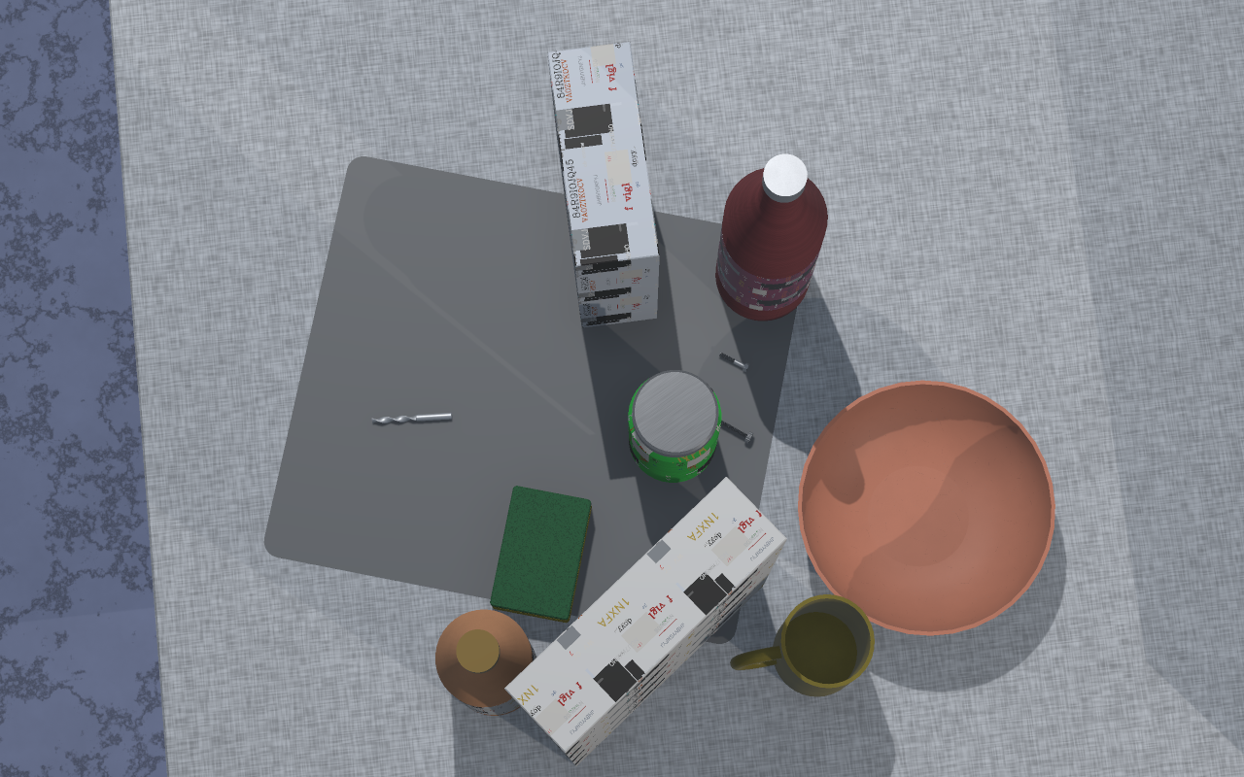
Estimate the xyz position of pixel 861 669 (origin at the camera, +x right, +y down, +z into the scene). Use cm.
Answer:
(17.6, 20.6, 179.2)

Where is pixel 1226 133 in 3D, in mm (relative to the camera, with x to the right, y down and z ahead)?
(490, -207, 1982)

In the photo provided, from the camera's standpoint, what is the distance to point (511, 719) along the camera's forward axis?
1.90m

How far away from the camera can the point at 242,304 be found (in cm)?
196.1

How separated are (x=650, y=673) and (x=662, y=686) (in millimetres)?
278

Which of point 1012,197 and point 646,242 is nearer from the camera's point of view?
point 646,242

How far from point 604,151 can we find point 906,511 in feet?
1.29

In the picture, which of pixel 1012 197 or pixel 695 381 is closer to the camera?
pixel 695 381

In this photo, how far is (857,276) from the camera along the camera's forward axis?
6.438 ft

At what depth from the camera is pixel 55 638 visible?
8.504 ft

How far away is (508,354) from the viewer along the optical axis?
195.2 cm

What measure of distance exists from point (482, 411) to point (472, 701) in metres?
0.28

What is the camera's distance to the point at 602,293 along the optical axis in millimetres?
1842

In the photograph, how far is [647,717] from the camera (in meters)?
1.90

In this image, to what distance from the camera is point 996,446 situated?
1.91 metres

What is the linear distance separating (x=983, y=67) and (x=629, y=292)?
0.37 meters
